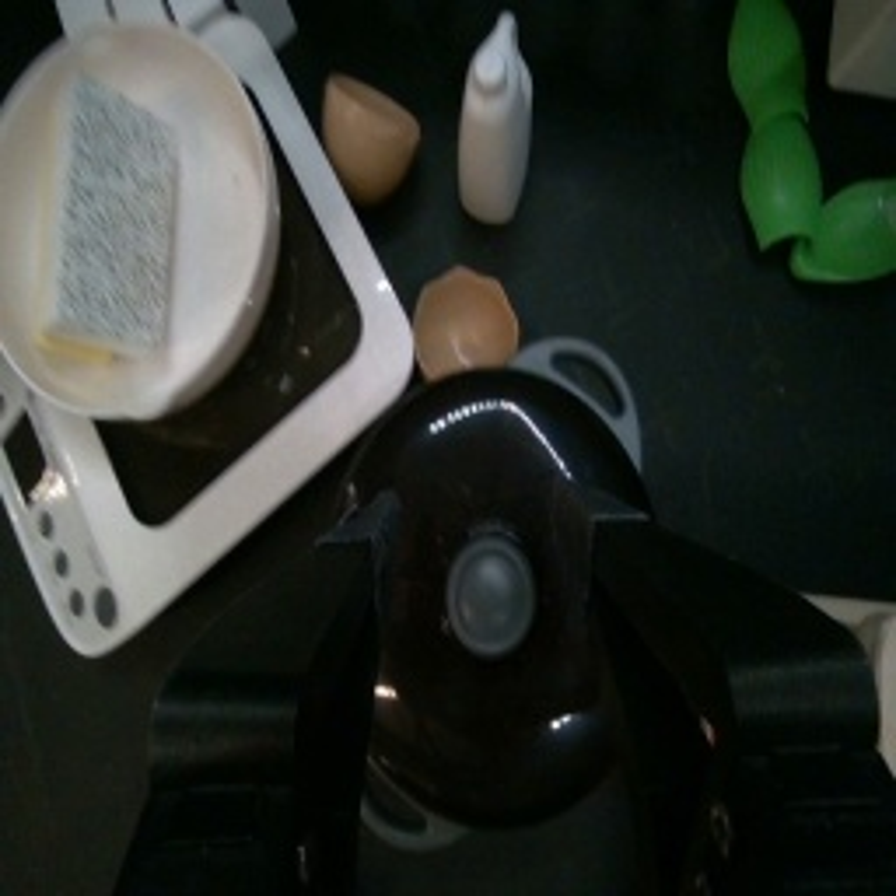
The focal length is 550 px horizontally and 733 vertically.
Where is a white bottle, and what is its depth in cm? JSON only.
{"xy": [502, 113], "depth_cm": 21.4}
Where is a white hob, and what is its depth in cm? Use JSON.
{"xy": [218, 414], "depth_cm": 23.8}
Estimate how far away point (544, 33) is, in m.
0.293
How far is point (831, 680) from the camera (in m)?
0.072
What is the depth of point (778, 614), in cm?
8.1
